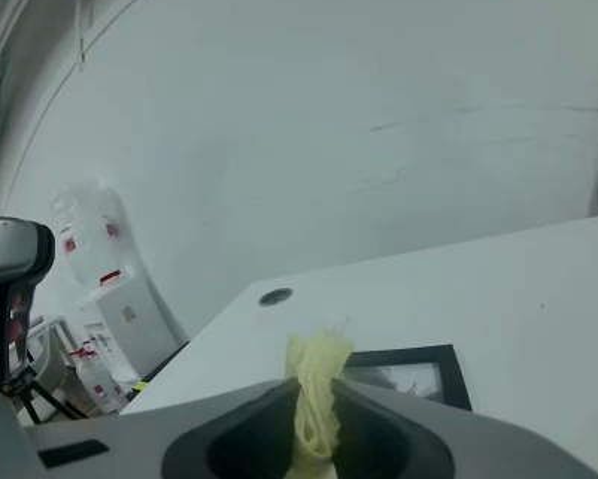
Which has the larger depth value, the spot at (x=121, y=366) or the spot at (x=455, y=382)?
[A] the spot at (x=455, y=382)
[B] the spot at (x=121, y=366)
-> [B]
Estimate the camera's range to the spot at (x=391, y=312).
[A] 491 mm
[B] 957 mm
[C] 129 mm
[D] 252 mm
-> [D]
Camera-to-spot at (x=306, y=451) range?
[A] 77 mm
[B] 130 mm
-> [A]
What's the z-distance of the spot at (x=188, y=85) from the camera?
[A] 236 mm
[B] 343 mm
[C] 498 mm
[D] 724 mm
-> [D]
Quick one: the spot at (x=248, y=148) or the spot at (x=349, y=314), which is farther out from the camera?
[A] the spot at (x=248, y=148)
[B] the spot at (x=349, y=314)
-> [A]
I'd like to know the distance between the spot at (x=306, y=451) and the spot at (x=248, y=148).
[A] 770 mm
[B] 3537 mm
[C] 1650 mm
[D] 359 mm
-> [A]
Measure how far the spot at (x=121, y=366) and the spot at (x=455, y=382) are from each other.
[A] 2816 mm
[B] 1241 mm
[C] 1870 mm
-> [B]
